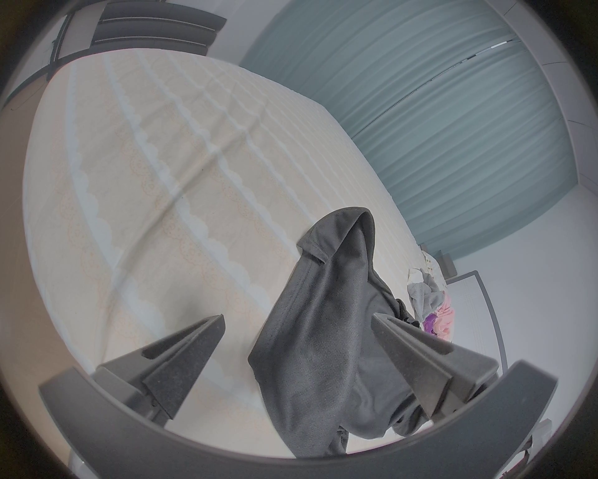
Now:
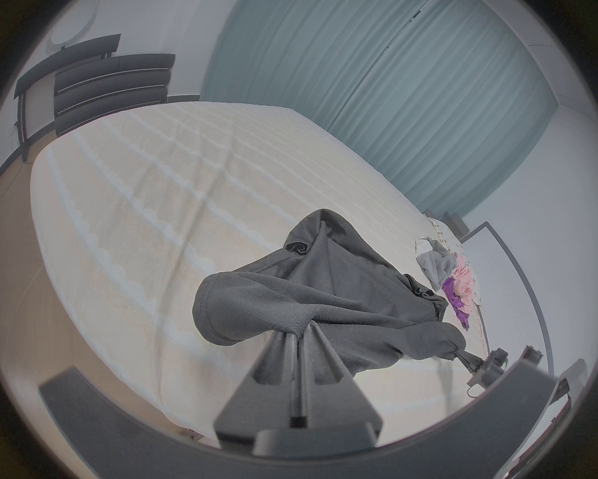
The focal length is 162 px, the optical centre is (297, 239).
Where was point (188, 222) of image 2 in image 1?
[191, 172]
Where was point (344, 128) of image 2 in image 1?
[367, 142]
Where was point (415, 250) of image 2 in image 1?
[407, 277]
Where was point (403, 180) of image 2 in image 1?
[408, 208]
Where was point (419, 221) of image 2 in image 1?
[414, 251]
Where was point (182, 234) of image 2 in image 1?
[179, 183]
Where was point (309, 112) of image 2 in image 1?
[338, 115]
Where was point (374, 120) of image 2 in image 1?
[398, 143]
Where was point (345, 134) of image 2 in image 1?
[366, 148]
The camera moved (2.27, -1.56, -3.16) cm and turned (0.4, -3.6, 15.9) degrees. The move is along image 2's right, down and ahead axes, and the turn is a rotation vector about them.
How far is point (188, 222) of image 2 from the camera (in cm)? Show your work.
Match in image 1: (191, 172)
Lens distortion: too large to triangulate
Estimated depth ~ 18.5 cm
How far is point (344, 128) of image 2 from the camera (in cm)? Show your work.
Match in image 1: (367, 142)
Lens distortion: too large to triangulate
Estimated depth ~ 125.6 cm
